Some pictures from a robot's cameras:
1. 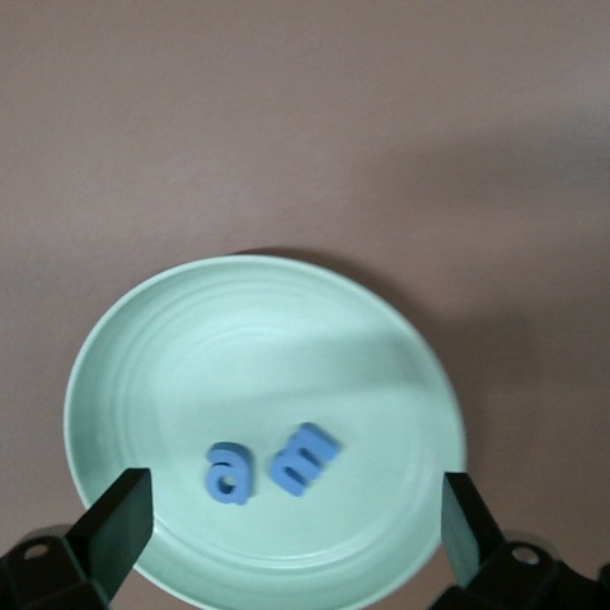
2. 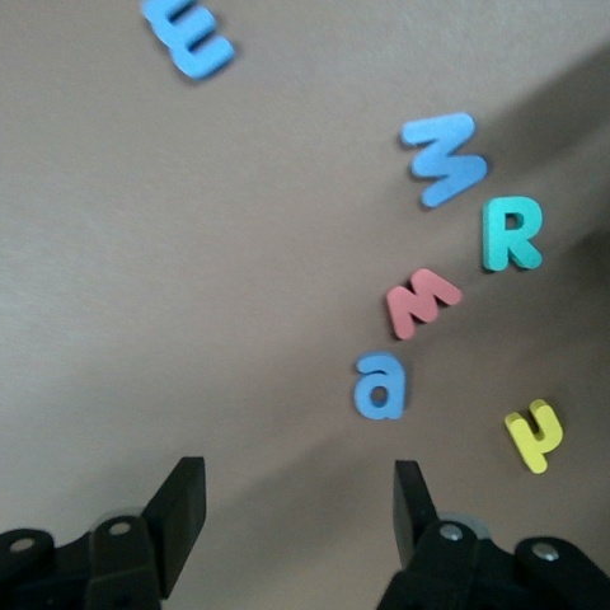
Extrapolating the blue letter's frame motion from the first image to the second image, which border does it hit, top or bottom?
Top.

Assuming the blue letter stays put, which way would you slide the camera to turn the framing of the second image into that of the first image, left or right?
Right.

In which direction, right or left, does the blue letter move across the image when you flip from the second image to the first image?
Left.

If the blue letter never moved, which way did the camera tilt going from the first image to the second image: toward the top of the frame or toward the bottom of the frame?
Toward the bottom of the frame.

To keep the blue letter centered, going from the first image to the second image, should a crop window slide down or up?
Up.

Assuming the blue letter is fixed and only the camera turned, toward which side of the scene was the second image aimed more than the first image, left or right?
Left.

